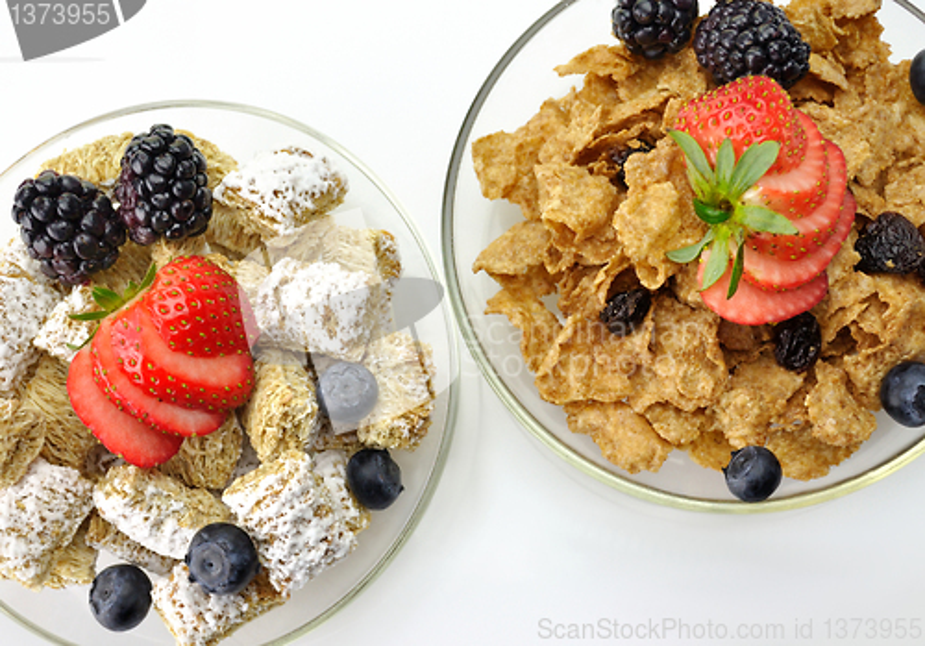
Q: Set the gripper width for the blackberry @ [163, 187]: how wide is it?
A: 1.9 cm
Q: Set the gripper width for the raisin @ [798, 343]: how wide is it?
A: 1.0 cm
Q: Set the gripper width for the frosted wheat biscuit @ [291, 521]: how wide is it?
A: 2.5 cm
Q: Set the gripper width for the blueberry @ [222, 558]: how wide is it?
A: 1.4 cm
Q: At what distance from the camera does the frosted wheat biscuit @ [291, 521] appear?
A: 22.7 cm
